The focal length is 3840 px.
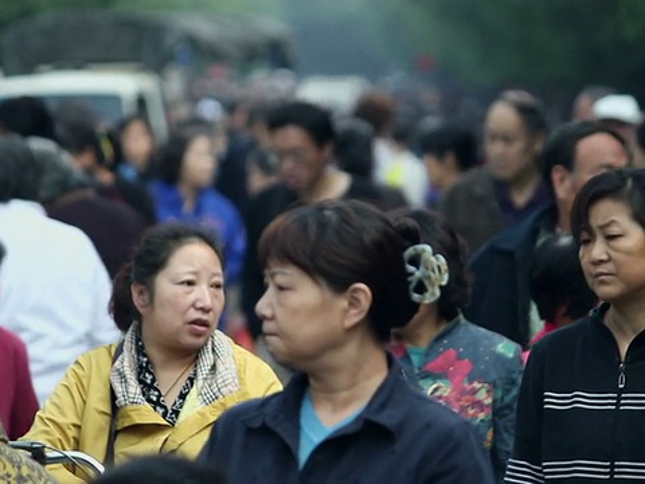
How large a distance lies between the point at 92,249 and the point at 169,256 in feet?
14.2

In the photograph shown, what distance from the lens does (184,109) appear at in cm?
7008

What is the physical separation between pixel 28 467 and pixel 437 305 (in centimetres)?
317

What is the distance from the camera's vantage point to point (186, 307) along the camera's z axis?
11.9 m

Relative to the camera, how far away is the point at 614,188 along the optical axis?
431 inches

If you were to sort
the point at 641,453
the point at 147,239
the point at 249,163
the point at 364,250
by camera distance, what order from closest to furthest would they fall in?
the point at 364,250 < the point at 641,453 < the point at 147,239 < the point at 249,163

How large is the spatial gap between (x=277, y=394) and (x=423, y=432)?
1.38ft

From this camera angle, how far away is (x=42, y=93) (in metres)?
39.7

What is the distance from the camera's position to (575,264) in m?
12.6

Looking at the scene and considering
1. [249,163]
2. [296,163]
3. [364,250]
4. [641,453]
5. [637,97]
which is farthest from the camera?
[637,97]

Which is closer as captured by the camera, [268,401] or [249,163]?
[268,401]

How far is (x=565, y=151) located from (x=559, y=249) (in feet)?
7.66

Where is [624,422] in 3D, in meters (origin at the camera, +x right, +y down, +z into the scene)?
(0.81, 0.48, 10.30)

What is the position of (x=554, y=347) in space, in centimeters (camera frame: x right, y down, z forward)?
(64, 29, 1064)

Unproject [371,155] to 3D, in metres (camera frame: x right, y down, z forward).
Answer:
(0.30, -0.52, 23.23)

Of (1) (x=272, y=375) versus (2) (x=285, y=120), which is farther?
(2) (x=285, y=120)

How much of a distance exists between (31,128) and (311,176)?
3235 millimetres

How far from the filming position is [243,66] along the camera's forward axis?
79529mm

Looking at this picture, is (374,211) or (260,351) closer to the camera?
(374,211)

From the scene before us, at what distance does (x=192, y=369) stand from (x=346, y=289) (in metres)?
3.37

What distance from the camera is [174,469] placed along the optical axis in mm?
6209

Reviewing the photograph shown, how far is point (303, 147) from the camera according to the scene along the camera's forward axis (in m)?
19.2

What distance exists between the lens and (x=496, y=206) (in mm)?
19126
